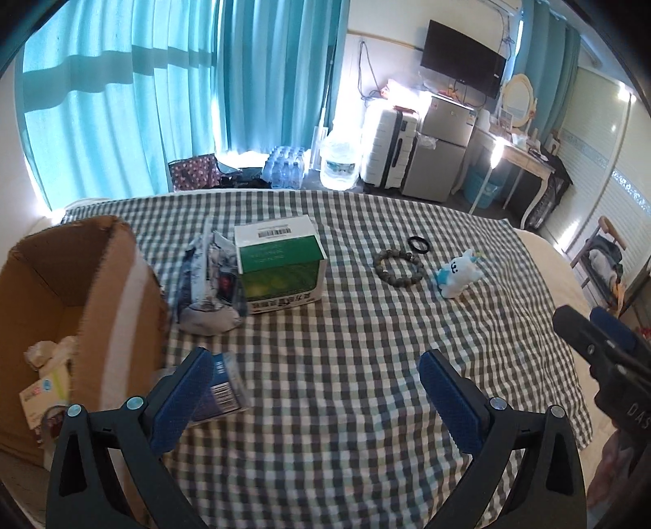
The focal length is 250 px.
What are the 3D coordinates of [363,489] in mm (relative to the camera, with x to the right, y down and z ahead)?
(45, 198, 171)

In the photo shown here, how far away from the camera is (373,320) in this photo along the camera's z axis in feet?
0.964

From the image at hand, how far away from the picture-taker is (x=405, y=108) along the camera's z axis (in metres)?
1.205

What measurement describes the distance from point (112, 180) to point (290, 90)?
140.4cm

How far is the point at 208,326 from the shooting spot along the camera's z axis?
0.249 metres

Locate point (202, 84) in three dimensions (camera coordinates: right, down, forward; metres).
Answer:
(-0.764, -1.310, 1.180)

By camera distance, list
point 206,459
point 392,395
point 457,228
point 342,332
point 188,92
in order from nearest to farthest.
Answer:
1. point 206,459
2. point 392,395
3. point 342,332
4. point 457,228
5. point 188,92

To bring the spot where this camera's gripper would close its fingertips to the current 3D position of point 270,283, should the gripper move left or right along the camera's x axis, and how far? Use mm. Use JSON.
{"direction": "left", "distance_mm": 46}

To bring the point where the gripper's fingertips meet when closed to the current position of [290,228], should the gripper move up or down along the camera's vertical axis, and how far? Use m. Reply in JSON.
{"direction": "up", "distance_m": 0.090}

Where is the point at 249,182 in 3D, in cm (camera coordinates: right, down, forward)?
(-40.8, -59.5, 142.1)

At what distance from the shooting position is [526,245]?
436 mm

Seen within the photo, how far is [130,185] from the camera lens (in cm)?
80.4

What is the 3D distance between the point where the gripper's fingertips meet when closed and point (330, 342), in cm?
15.0

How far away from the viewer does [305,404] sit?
0.229 m

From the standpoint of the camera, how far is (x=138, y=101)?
26.40 inches

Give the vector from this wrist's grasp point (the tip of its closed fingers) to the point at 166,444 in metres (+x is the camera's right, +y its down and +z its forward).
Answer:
(-0.046, 0.017, -0.075)

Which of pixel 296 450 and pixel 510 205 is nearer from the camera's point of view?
pixel 296 450

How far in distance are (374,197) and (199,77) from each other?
5.279 feet

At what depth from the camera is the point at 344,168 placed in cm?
151.0

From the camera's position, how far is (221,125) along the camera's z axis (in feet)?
5.205

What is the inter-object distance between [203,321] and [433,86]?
1.909 meters

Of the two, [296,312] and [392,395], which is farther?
[296,312]

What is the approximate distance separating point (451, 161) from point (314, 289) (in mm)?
1675

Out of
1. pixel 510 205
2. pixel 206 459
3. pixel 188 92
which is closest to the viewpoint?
pixel 206 459

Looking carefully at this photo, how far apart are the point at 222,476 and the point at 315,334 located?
18.7 cm

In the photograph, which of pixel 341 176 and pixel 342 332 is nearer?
pixel 342 332

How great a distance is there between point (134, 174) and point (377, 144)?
1359mm
